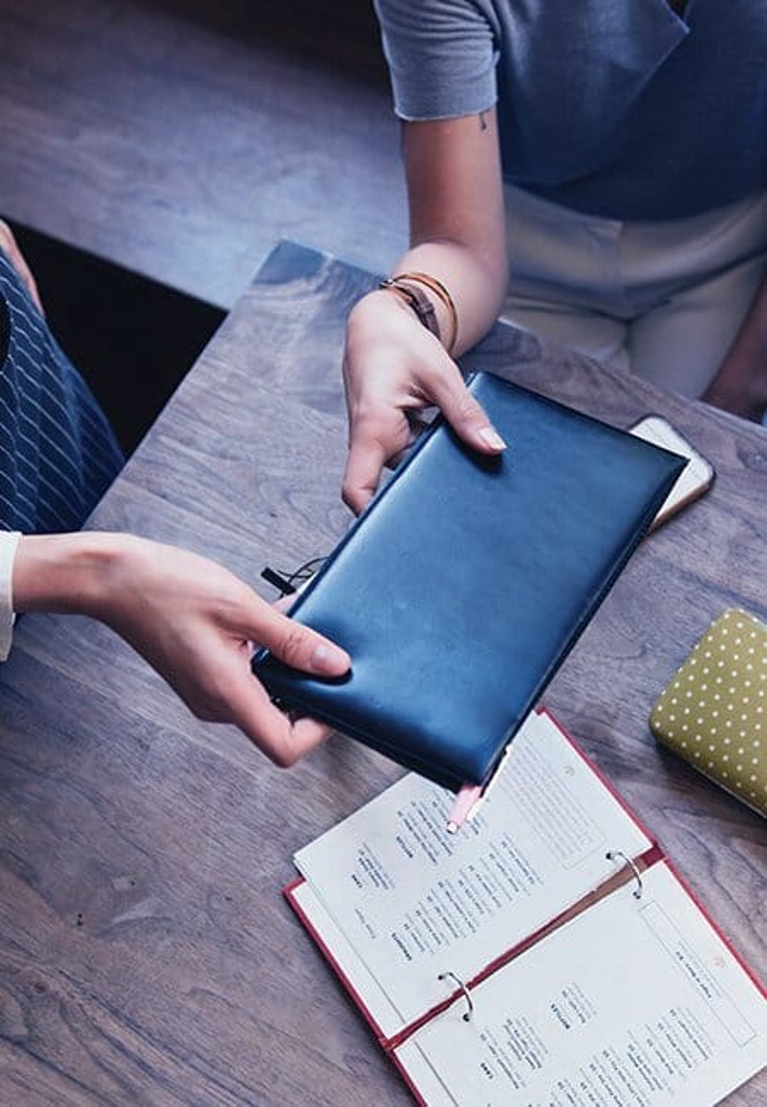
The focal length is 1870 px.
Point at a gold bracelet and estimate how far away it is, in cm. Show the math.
Location: (440, 295)
Endpoints: (416, 273), (457, 339)
Size in the image = √((457 − 416)² + (339 − 273)²) = 78 px
True size ≈ 5.0 cm
Depth = focal length × true size / size in the image = 1870 × 5.0 / 78 = 119.9 cm
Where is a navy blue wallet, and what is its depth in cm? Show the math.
Location: (472, 581)
Endpoints: (350, 734), (605, 424)
Size in the image = √((605 − 350)² + (734 − 424)²) = 401 px
True size ≈ 21.9 cm
Depth = focal length × true size / size in the image = 1870 × 21.9 / 401 = 102.1 cm
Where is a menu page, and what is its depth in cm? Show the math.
Location: (466, 872)
Endpoints: (336, 937), (609, 791)
Size in the image = √((609 − 336)² + (937 − 791)²) = 310 px
True size ≈ 17.7 cm
Depth = focal length × true size / size in the image = 1870 × 17.7 / 310 = 106.8 cm
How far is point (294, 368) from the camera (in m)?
1.215
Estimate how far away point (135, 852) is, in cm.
108.8
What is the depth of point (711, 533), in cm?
115.1
